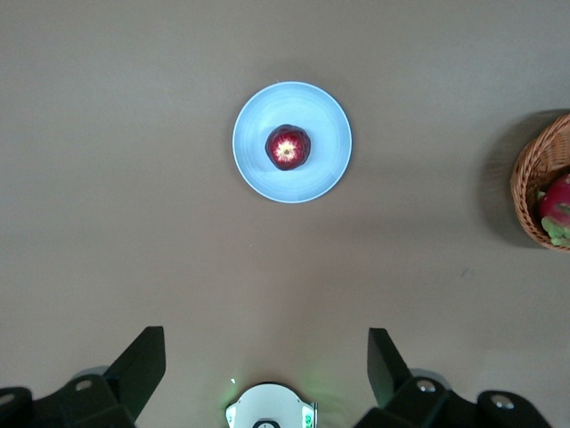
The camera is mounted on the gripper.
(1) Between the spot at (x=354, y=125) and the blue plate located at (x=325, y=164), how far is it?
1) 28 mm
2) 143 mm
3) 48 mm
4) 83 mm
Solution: 4)
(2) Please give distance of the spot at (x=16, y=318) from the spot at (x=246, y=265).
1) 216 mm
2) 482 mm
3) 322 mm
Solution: 2)
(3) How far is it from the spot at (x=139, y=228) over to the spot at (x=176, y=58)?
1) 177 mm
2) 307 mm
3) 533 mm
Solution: 2)
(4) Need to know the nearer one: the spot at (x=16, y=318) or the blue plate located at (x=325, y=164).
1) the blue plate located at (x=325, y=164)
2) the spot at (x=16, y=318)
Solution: 1)
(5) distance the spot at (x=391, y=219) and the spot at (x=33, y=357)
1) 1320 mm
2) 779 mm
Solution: 2)
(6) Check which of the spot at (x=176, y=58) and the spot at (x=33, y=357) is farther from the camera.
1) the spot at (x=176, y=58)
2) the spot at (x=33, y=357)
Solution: 2)
